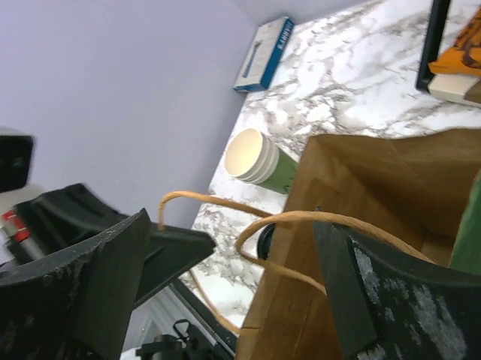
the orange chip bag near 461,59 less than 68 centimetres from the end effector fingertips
yes
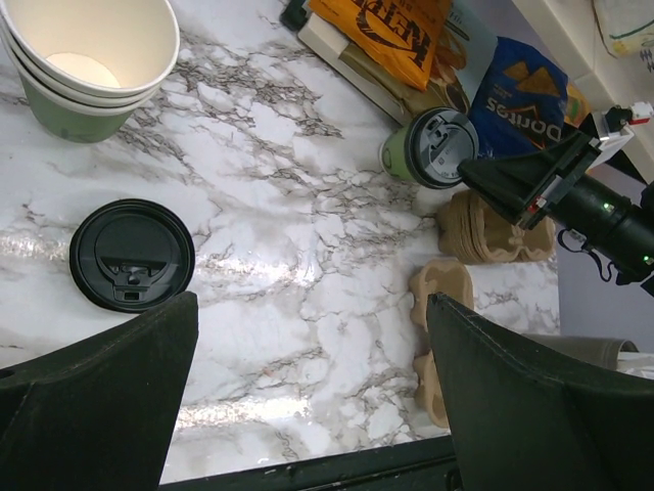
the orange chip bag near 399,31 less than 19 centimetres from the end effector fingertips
no
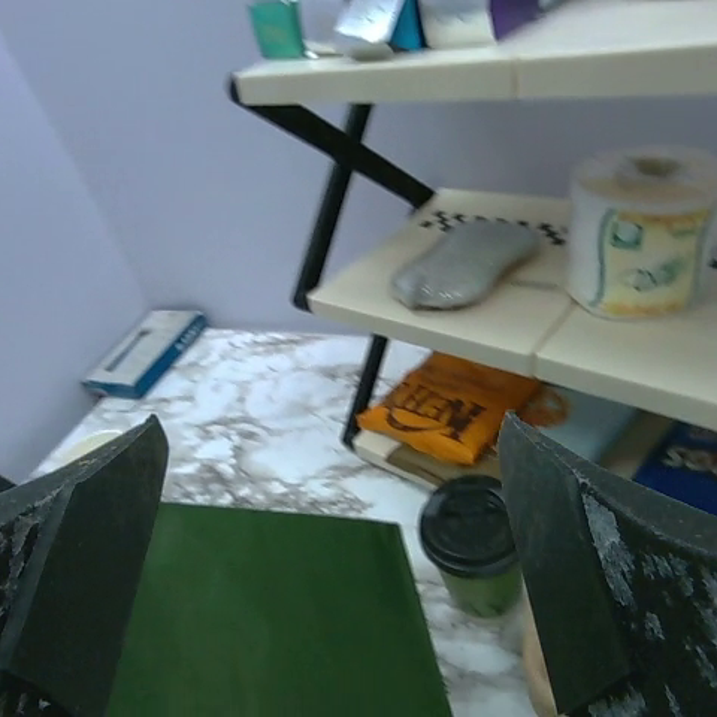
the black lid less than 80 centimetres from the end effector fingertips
yes
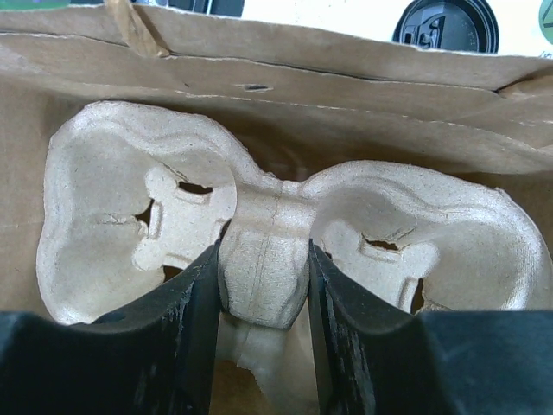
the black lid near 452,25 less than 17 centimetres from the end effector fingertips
no
